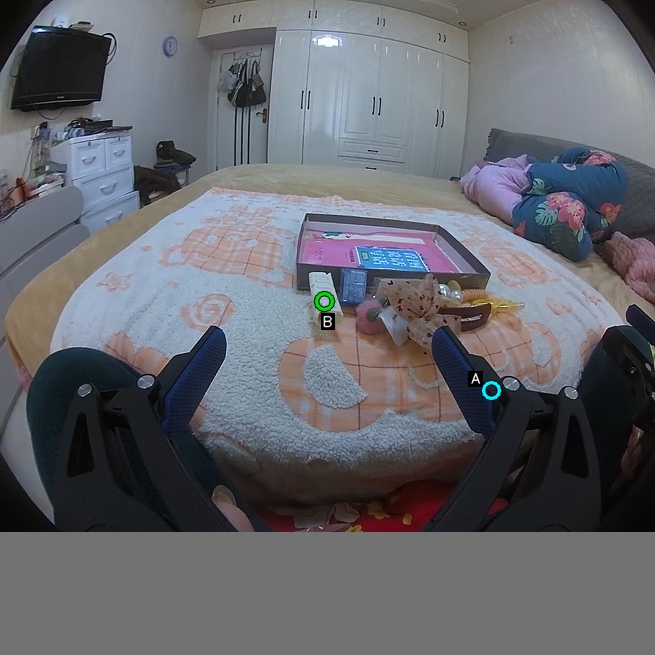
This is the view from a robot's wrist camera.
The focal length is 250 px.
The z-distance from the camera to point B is 25.4 cm.
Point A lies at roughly 6.1 cm from the camera.
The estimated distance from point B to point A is 20.1 cm.
